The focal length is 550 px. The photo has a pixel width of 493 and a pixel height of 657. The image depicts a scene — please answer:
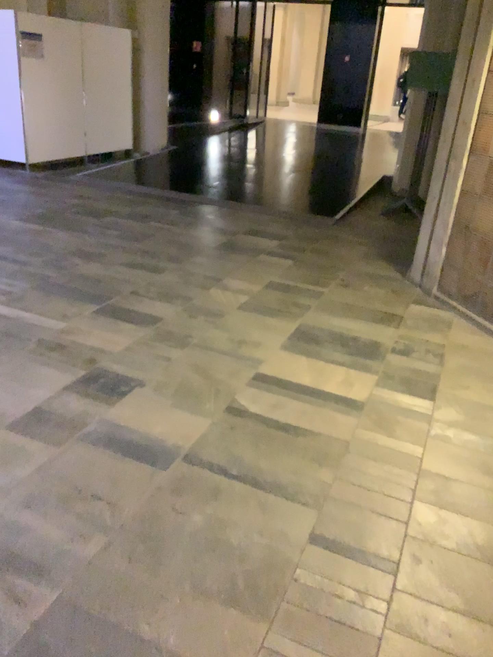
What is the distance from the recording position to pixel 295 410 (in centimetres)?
266

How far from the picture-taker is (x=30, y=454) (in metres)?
2.20

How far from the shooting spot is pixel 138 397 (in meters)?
2.64

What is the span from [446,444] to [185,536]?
1.29 m

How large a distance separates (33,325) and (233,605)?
2.19m

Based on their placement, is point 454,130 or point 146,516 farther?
point 454,130

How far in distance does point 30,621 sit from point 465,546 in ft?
4.70

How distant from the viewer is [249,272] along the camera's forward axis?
441cm

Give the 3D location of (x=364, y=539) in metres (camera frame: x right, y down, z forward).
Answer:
(0.42, 0.76, 1.93)

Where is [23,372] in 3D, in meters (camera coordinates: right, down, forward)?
(-1.12, 0.26, 2.78)

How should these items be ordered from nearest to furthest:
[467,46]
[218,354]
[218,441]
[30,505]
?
[30,505]
[218,441]
[218,354]
[467,46]

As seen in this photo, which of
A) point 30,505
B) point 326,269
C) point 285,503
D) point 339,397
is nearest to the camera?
point 30,505

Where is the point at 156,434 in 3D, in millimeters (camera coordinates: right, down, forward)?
(-387, 489, 2396)

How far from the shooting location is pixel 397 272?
15.3ft

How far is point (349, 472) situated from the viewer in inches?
89.1

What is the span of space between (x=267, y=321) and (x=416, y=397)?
1.13 meters

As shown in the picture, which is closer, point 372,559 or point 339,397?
point 372,559

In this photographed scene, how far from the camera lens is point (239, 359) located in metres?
3.09

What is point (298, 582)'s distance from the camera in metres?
1.75

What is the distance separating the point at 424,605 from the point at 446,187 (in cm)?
298

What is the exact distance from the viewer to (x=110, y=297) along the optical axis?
375cm

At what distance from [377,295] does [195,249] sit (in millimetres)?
1671
